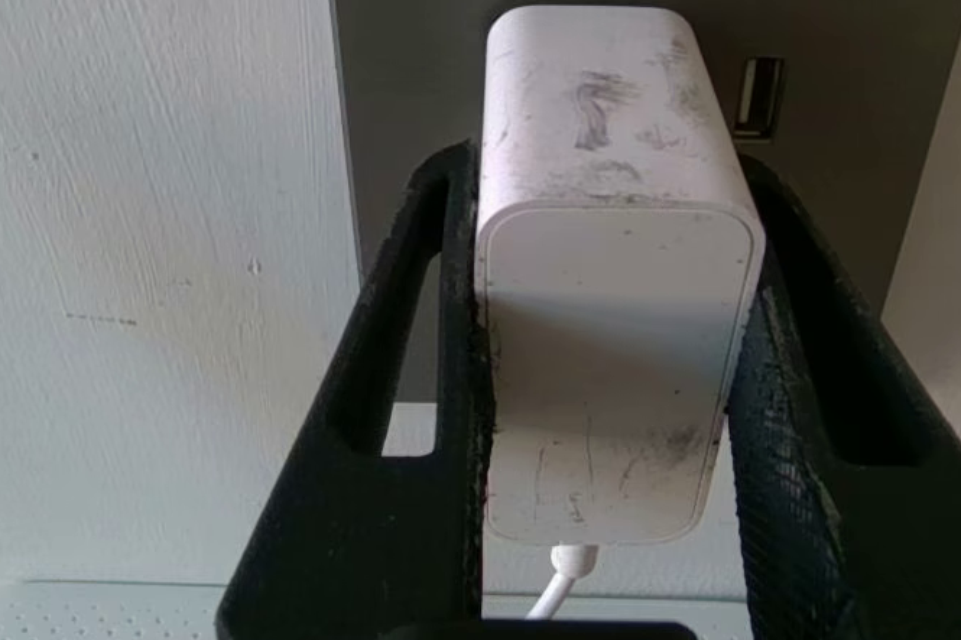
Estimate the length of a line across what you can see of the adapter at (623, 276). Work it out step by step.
Real size ≈ 2.9 cm
Opposite edges: (474, 276), (759, 276)
Size in pixels = 759 - 474 = 285 px
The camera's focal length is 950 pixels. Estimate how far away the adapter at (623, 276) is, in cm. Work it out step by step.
Distance from the camera = focal length × real size / size in pixels = 950 × 2.9 / 285 = 9.7 cm
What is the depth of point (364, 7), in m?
0.133
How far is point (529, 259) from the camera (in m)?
0.097
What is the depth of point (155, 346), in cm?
17.8
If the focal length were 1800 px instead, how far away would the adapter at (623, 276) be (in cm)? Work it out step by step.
Distance from the camera = focal length × real size / size in pixels = 1800 × 2.9 / 285 = 18.3 cm
